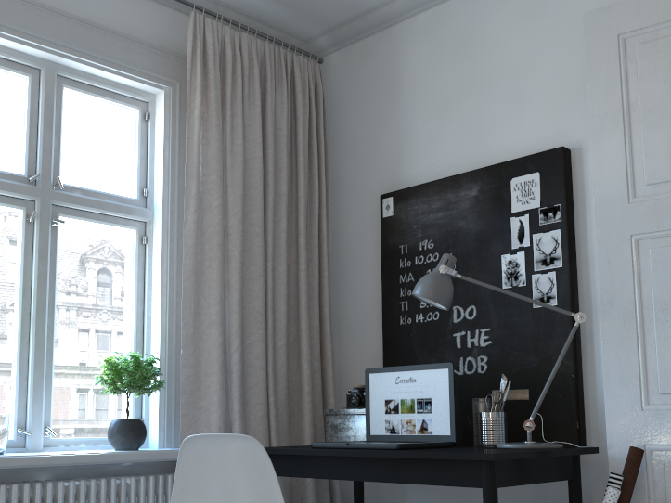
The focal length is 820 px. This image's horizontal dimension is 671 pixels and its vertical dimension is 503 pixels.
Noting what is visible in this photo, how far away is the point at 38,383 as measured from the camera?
318 centimetres

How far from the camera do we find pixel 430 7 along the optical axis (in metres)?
3.90

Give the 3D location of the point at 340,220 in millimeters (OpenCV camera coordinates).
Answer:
(23, -153, 4130)

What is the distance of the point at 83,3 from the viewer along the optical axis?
352cm

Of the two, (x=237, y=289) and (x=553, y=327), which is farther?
(x=237, y=289)

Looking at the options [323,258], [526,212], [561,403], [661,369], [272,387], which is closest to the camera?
[661,369]

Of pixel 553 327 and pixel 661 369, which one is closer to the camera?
pixel 661 369

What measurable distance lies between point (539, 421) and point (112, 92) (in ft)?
7.52

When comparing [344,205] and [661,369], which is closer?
[661,369]

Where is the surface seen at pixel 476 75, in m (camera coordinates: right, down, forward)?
(0.61, -0.76, 3.66)

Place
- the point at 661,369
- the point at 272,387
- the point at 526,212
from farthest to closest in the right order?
the point at 272,387
the point at 526,212
the point at 661,369

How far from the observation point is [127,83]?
3673 millimetres

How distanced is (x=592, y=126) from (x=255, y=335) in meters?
1.62

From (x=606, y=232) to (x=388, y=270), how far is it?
112cm

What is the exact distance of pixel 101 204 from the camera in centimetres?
351

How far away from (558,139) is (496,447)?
49.3 inches

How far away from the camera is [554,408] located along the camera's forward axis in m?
3.09

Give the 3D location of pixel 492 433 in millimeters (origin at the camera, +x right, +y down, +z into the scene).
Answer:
(573, 666, 2977)

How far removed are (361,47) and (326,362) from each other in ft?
5.20

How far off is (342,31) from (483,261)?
4.88 ft

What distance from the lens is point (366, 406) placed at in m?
3.32

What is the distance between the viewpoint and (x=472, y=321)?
3411 mm

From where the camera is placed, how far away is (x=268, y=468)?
2524 millimetres
